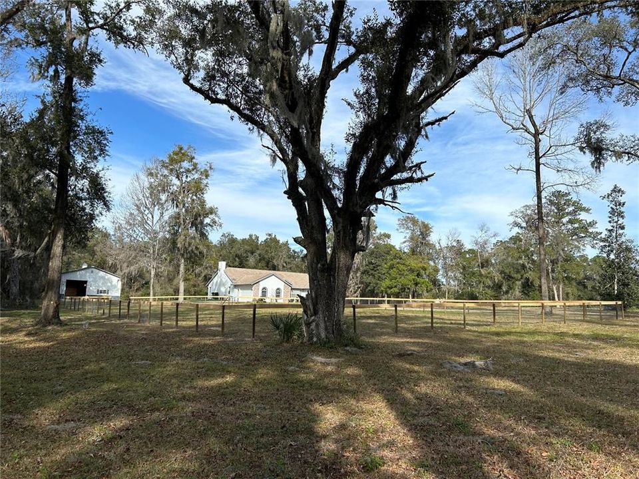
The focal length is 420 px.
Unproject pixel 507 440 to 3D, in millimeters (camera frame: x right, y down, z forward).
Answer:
(1770, 1895, 3906)

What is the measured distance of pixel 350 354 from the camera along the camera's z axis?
28.9ft

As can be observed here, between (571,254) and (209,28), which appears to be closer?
(209,28)

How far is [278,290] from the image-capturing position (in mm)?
43094

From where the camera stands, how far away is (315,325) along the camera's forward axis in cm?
957

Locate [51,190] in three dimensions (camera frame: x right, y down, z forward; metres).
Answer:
(-11.95, -2.18, 18.52)

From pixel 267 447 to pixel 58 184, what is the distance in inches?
522

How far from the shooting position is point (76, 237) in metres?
15.5

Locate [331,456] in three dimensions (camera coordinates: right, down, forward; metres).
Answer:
(0.11, 1.86, 3.55)

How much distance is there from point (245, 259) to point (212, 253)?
2710 cm

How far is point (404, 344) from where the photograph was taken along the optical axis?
34.7ft

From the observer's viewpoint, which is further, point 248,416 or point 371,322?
point 371,322

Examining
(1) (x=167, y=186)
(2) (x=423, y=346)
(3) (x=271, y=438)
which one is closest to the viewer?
(3) (x=271, y=438)

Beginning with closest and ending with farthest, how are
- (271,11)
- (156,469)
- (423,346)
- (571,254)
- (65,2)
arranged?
(156,469) → (271,11) → (423,346) → (65,2) → (571,254)

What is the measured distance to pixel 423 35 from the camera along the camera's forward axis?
802cm

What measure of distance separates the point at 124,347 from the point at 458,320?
14.6 meters

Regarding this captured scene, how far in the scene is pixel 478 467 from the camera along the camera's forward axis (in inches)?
131

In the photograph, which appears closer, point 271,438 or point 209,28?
point 271,438

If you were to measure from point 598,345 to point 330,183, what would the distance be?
26.2 feet

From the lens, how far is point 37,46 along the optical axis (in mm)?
12250

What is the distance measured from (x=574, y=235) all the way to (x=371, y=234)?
22768mm

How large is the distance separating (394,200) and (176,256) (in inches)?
1051

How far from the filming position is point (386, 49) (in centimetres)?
880
